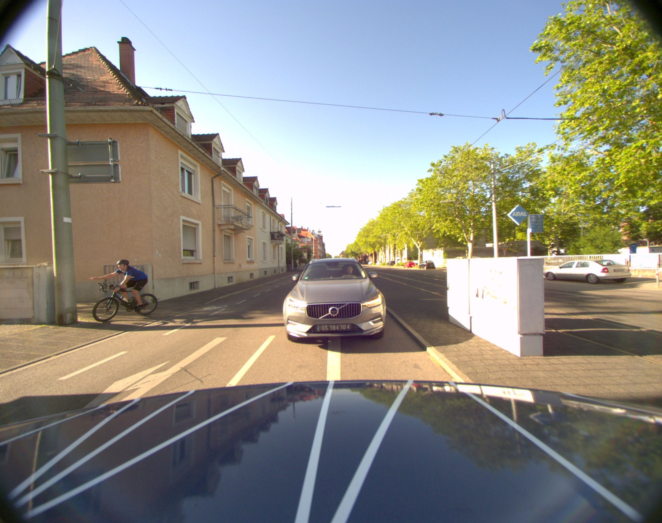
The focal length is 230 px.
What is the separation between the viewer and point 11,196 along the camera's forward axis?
9.20 meters

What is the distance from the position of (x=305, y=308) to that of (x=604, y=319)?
23.6 ft

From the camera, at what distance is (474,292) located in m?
4.18

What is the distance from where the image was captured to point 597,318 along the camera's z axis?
570 cm

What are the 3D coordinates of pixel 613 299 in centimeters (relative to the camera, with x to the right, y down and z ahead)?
(982, 122, 813)

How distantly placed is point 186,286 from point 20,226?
6271mm

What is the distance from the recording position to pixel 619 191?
13213 millimetres

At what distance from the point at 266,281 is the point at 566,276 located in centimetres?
2188

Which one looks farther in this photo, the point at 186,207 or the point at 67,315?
the point at 186,207

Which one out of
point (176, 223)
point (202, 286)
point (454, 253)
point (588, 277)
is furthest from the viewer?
point (454, 253)

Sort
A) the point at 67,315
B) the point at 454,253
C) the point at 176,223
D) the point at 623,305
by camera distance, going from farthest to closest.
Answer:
1. the point at 454,253
2. the point at 176,223
3. the point at 623,305
4. the point at 67,315

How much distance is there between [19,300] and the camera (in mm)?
5791

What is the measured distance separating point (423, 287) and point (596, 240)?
21522 mm

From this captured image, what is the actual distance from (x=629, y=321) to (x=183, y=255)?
15725mm

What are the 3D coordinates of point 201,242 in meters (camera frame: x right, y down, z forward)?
(-7.18, -1.17, 12.81)

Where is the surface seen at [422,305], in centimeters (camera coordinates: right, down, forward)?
(303, 139, 781)

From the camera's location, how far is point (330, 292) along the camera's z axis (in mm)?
4614

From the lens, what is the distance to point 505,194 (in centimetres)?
2636

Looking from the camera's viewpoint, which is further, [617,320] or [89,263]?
[89,263]

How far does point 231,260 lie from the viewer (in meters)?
16.7

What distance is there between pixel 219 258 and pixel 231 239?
8.15 ft

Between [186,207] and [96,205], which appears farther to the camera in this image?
[186,207]

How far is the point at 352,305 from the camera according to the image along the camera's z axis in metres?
3.93
